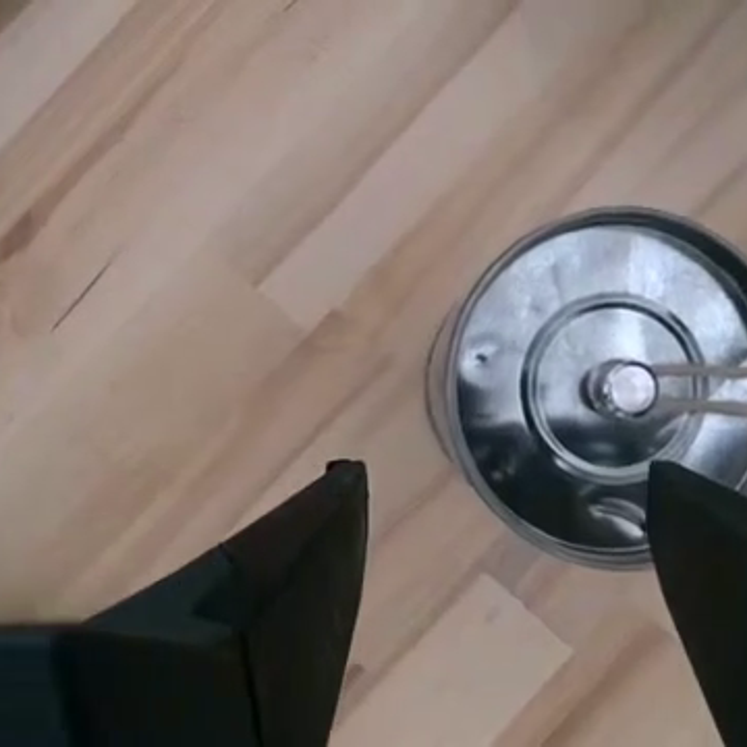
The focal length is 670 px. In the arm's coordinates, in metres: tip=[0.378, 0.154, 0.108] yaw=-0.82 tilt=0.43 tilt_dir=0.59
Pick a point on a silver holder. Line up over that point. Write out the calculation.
Silver holder: pixel (623, 384)
Where the gripper would land: (492, 484)
Gap right in the picture ~ 0.027 m
Gap up in the picture ~ 0.020 m
Picture right, in the arm's axes = (cos(yaw), sin(yaw)) = (cos(-0.82), sin(-0.82)) = (0.682, -0.731)
Picture up, in the arm's axes = (-sin(yaw), cos(yaw)) = (0.731, 0.682)
Move = gap right * picture right + gap up * picture up = 0.027 * (0.682, -0.731) + 0.020 * (0.731, 0.682) = (0.033, -0.006) m
Goal = tip + move = (0.378, 0.154) + (0.033, -0.006) = (0.411, 0.148) m
Distance to move = sqrt(0.033**2 + (-0.006)**2) = 0.034 m
Lined up before moving (within 0.02 m)? 0.034 >= 0.02, so no
